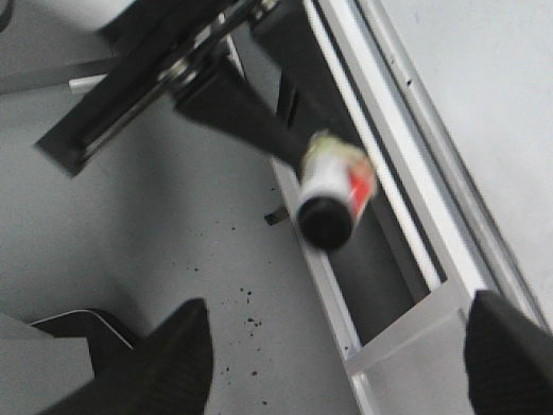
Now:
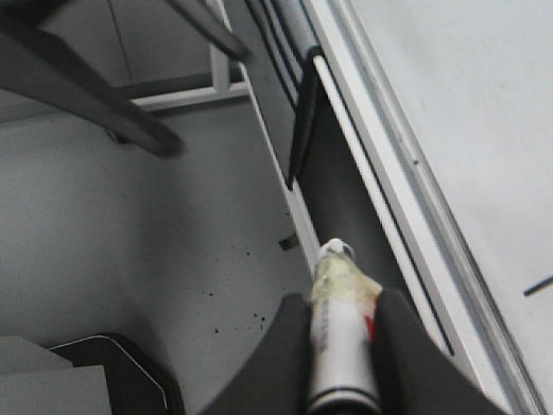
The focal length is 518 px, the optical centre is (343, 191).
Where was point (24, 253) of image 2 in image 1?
[3, 228]
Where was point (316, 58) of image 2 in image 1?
[303, 1]
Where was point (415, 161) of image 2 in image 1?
[408, 82]
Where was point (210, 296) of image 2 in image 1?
[195, 271]
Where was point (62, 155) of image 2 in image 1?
[40, 130]
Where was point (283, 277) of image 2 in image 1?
[269, 252]
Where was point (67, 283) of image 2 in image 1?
[47, 259]
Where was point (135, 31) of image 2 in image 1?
hidden
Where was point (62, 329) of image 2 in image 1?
[42, 305]
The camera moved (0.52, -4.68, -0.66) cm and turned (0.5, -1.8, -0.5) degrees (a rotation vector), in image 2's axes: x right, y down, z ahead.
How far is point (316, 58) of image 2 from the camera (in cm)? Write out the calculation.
Match in image 1: (303, 1)
Lens distortion: small
Without the rotation = (303, 1) rotated by (-0.5, 1.8, 0.5) degrees = (321, 6)
Shift in y = 6 - 58 = -52 px
Pixels from centre = 6 - 191 = -185 px
Depth = (focal length * move down - pixels from centre * move ahead) / shift = (518 * (-4.68) - (-185) * (-0.66)) / (-52) = (-2424.24 - 122.1) / (-52) = -2546.34 / (-52) = 49.0 cm
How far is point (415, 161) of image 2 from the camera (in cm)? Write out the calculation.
Match in image 1: (408, 82)
Lens distortion: small
Without the rotation = (408, 82) rotated by (-0.5, 1.8, 0.5) degrees = (425, 87)
Shift in y = 87 - 161 = -74 px
Pixels from centre = 87 - 191 = -104 px
Depth = (focal length * move down - pixels from centre * move ahead) / shift = (518 * (-4.68) - (-104) * (-0.66)) / (-74) = (-2424.24 - 68.64) / (-74) = -2492.88 / (-74) = 33.7 cm
